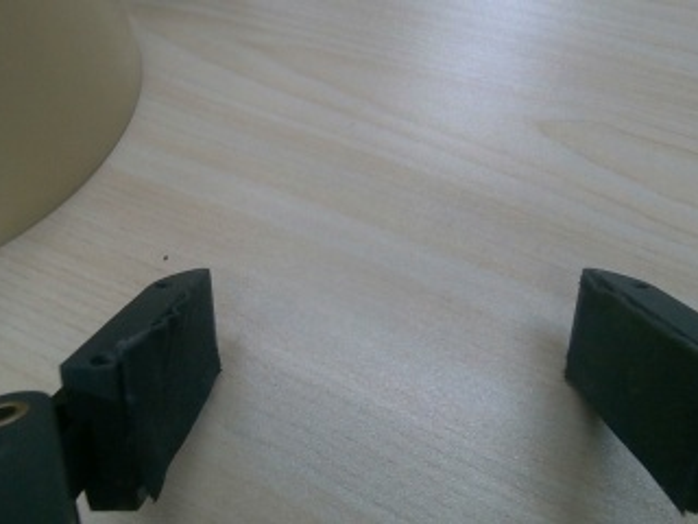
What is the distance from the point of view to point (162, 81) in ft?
0.516

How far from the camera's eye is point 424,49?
0.532 feet

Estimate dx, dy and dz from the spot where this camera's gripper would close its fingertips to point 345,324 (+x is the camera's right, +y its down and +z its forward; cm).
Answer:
(-0.9, 0.6, 0.3)

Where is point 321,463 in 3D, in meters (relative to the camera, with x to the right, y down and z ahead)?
(-0.006, 0.043, 0.100)

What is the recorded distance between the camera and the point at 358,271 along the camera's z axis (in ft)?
0.401

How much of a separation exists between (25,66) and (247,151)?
0.188ft

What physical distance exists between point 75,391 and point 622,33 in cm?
19.3

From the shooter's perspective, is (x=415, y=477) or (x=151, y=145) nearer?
(x=415, y=477)

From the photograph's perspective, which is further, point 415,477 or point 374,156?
point 374,156

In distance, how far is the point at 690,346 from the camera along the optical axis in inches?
2.51

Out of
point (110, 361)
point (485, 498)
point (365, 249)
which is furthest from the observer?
point (365, 249)

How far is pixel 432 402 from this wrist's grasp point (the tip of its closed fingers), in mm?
26

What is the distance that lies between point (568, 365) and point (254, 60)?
0.135 metres

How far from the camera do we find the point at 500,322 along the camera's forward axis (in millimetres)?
115

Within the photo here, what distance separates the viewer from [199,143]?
144mm

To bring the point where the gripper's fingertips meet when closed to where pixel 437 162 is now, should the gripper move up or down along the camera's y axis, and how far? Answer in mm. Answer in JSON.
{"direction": "up", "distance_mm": 38}

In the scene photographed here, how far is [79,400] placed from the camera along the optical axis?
0.201 feet

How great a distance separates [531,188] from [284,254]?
71 millimetres

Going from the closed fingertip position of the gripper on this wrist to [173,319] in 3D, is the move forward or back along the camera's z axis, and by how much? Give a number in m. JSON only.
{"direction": "back", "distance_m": 0.038}

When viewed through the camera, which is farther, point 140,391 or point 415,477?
point 415,477

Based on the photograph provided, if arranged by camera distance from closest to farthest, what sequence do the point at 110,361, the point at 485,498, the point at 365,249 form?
the point at 110,361 → the point at 485,498 → the point at 365,249

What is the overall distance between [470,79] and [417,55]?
0.80 inches

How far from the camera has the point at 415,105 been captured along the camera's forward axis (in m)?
0.149

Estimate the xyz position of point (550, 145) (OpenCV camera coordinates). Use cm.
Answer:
(6.0, -3.5, 14.1)

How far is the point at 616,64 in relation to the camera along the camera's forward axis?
15.7 centimetres

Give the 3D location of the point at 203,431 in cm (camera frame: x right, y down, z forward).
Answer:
(-3.2, 3.8, 10.4)
